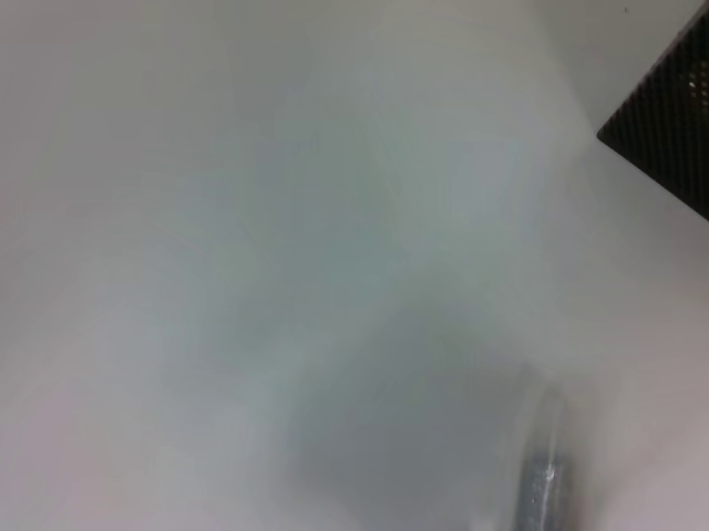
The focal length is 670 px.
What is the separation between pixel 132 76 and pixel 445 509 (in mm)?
164

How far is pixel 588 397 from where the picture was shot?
196mm

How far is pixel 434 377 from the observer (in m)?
0.199

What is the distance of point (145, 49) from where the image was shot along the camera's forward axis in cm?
21.6

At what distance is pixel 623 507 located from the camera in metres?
0.192

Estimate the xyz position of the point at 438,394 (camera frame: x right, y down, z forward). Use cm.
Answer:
(2.2, 3.8, 19.8)

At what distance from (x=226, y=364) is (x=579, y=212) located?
116 mm

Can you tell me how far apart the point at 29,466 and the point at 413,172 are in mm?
145

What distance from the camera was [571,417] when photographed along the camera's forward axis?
0.195m

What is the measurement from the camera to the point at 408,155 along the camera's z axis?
0.208 metres

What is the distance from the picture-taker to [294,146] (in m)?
0.210

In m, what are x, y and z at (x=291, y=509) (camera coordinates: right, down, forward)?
(-0.020, 0.070, 0.195)

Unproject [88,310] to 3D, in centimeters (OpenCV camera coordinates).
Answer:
(-8.3, 1.3, 20.6)

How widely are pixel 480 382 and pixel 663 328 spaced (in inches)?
2.19

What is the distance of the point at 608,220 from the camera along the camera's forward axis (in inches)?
7.98

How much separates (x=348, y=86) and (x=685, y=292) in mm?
119

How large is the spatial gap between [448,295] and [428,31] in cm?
8.4

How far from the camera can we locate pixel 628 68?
8.22 inches
